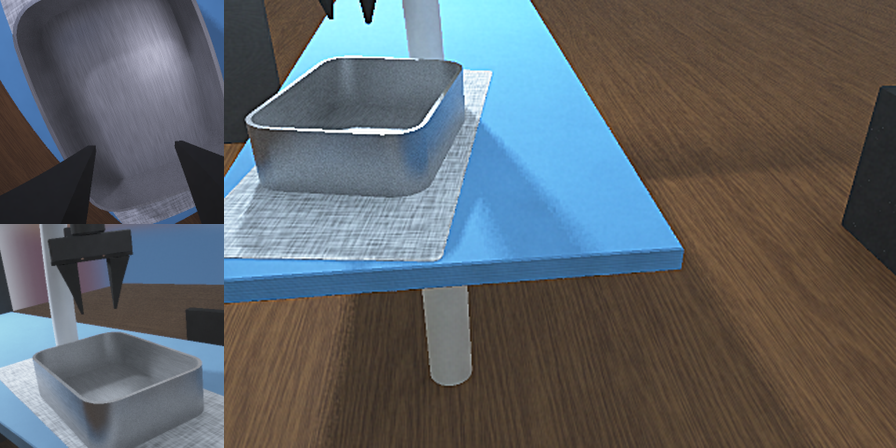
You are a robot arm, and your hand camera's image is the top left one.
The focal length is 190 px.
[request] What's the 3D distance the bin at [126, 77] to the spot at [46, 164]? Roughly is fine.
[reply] 38 in.
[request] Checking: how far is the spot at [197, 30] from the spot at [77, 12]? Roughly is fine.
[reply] 7 in.
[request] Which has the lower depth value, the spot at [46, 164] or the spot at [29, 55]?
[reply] The spot at [29, 55].
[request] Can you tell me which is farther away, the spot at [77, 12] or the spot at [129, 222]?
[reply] The spot at [129, 222].
